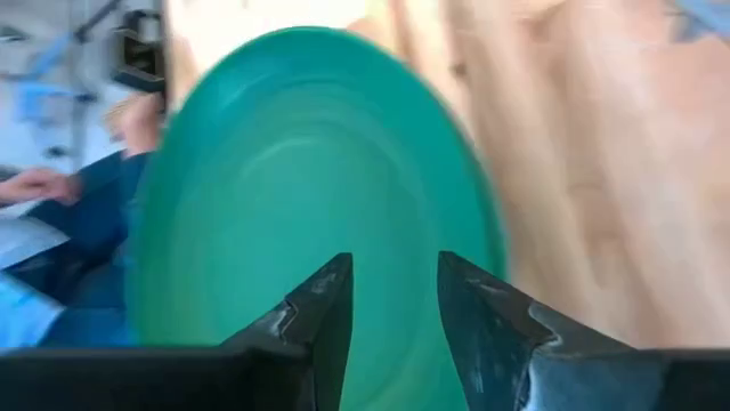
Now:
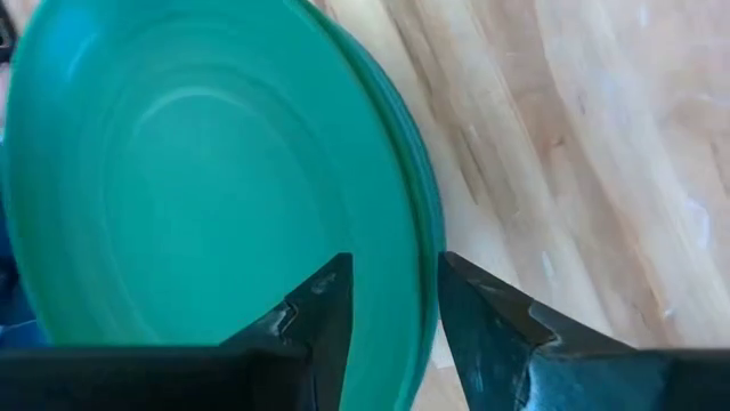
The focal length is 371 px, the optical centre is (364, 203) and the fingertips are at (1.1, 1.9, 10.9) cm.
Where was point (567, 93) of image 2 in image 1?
[619, 191]
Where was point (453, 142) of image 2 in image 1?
[512, 219]
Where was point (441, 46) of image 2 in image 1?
[512, 134]
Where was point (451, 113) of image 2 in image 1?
[512, 194]
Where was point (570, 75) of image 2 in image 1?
[624, 177]
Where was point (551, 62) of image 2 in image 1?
[607, 164]
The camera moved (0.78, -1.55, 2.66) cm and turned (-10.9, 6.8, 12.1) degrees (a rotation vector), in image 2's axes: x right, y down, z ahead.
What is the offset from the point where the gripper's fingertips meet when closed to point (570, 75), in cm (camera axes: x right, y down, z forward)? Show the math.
Match in image 1: (624, 177)
Lens distortion: small
Without the rotation = (624, 177) rotated by (10.9, -6.8, -12.1) degrees = (555, 60)
Disparity in x = 555 - 570 = -15 px
Pixels from centre = 555 - 364 = 191 px
Depth = (focal length * move right - pixels from centre * move ahead) / disparity = (371 * 0.78 - 191 * 2.66) / (-15) = (289.38 - 508.06) / (-15) = -218.68 / (-15) = 14.6 cm
Right of the camera = (x - centre x) * depth / focal length = (570 - 364) * 14.6 / 371 = 8.1 cm
Down from the camera = (y - centre y) * depth / focal length = (75 - 203) * 14.6 / 371 = -5.0 cm
From the fingertips = (right, down, depth) - fingertips = (8.1, -5.0, 14.6) - (1.1, 1.9, 10.9) = (7.0, -6.9, 3.7) cm
Is that point where the fingertips would close? no
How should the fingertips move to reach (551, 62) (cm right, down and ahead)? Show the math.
Match in image 1: (607, 164)
Lens distortion: small, but the shift is too small to rely on once the turn is undone
Depth ~ 15.7 cm
Right of the camera = (x - centre x) * depth / focal length = (551 - 364) * 15.7 / 371 = 7.9 cm
Down from the camera = (y - centre y) * depth / focal length = (62 - 203) * 15.7 / 371 = -6.0 cm
From the fingertips = (right, down, depth) - fingertips = (7.9, -6.0, 15.7) - (1.1, 1.9, 10.9) = (6.8, -7.9, 4.8) cm
Is that point where the fingertips would close? no
